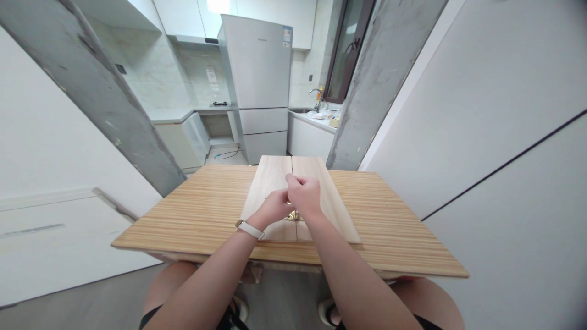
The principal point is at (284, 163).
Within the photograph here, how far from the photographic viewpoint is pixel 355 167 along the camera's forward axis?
2.724 feet

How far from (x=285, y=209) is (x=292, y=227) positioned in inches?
4.97

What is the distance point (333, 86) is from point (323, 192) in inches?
82.77

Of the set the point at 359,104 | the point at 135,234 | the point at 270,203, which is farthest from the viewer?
the point at 359,104

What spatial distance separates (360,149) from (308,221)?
65.2cm

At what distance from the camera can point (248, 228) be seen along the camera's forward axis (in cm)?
29.7

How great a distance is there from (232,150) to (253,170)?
1.866m

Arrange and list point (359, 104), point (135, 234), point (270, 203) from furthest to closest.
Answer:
point (359, 104)
point (135, 234)
point (270, 203)

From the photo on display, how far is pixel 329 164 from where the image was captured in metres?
1.042

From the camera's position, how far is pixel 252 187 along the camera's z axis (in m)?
0.563

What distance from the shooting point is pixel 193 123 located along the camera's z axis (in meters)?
1.735

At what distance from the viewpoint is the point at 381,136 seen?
668 millimetres

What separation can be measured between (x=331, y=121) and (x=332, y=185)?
31.01 inches

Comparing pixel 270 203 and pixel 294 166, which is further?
pixel 294 166

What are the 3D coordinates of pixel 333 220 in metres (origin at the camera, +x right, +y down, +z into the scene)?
(0.147, 0.228, 0.428)

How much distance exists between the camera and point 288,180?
0.988 feet

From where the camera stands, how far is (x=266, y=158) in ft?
2.565

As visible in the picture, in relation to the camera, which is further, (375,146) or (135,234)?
(375,146)

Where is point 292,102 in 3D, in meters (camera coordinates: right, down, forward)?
(0.146, -1.351, 2.428)

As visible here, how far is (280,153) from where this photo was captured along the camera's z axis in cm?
188.3

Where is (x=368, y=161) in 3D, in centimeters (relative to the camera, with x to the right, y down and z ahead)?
(45.4, -0.8, 77.0)

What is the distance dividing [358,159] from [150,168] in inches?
36.78
